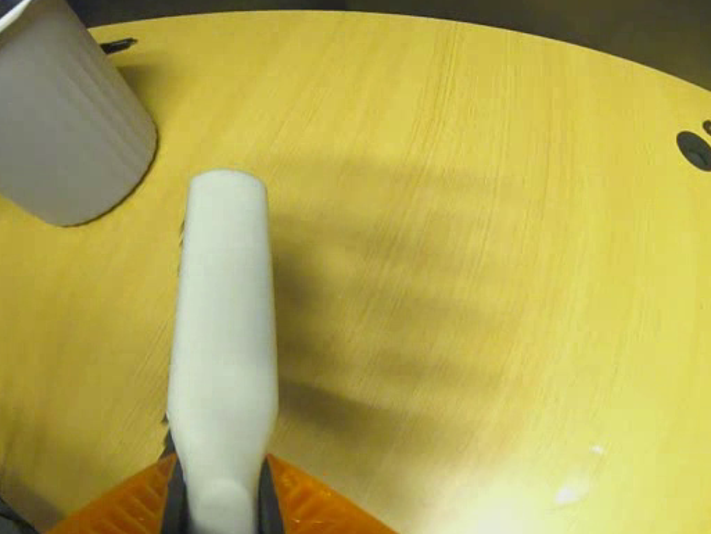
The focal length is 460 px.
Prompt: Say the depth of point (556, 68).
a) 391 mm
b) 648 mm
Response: a) 391 mm

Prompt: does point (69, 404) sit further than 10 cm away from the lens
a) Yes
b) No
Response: a) Yes

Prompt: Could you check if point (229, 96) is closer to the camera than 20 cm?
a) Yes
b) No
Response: b) No

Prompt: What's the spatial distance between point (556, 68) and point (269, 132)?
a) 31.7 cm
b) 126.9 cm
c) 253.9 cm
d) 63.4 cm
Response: a) 31.7 cm

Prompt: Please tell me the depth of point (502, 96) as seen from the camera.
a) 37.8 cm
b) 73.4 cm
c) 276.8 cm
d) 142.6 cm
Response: a) 37.8 cm

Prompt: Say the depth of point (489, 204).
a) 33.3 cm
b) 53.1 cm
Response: a) 33.3 cm

